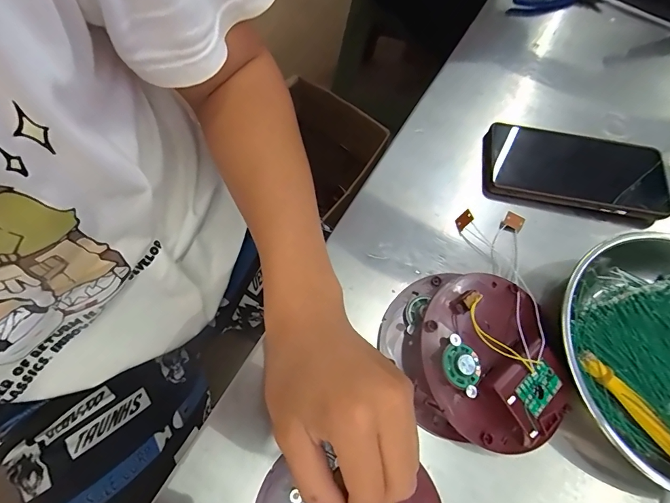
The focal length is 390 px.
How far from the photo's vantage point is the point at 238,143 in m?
0.315

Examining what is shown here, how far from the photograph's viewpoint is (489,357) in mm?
271

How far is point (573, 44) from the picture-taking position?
56.9cm

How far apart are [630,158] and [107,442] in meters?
0.555

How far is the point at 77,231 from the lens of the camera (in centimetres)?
27.0

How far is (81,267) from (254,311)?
0.194 metres

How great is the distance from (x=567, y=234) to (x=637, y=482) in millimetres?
210

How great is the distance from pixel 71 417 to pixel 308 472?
27.8cm

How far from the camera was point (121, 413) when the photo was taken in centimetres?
37.7

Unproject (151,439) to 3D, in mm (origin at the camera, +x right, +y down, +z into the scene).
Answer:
(-180, 184, 378)

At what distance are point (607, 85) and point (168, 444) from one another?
79.3 cm

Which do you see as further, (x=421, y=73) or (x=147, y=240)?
(x=421, y=73)

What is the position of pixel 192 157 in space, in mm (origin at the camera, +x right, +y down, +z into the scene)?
(-144, -95, 391)

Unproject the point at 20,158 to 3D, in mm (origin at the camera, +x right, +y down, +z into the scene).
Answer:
(-168, -50, 205)

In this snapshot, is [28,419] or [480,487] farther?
[28,419]

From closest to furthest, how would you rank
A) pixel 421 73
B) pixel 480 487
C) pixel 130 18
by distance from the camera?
1. pixel 130 18
2. pixel 480 487
3. pixel 421 73

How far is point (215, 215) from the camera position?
0.413 meters

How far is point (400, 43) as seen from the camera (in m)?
1.335

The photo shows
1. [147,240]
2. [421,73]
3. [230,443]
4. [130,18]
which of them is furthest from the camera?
[421,73]

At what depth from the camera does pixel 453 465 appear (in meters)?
0.261

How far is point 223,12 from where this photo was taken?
0.861 ft

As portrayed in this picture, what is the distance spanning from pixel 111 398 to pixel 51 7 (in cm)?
34.1
